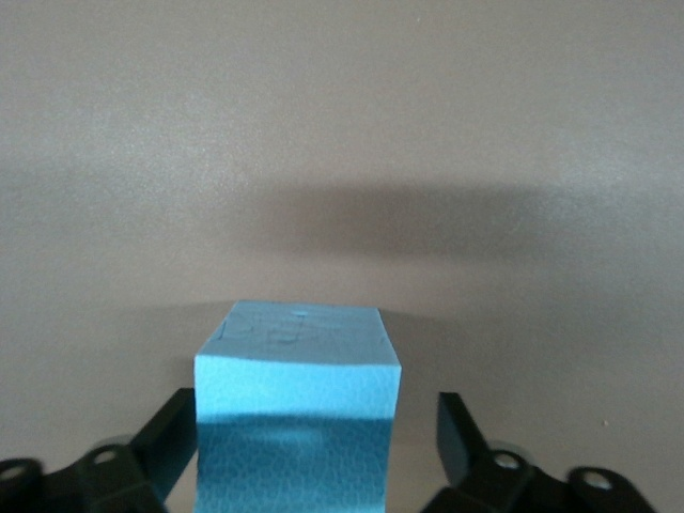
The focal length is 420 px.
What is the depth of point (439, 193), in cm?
16.9
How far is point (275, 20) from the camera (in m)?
0.156
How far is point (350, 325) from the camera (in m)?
0.148
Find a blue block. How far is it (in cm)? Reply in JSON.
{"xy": [297, 379], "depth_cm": 11.3}
